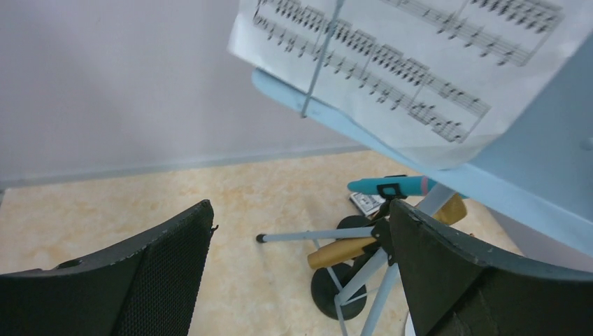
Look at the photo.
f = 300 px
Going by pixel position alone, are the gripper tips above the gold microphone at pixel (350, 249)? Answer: Yes.
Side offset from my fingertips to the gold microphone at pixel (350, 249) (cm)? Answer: 7.0 cm to the right or so.
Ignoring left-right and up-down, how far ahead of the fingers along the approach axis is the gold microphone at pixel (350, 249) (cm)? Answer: Around 10.9 cm forward.
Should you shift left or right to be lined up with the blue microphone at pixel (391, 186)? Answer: Right, no doubt.
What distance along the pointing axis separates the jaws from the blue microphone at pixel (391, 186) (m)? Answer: That'd be 0.236 m.
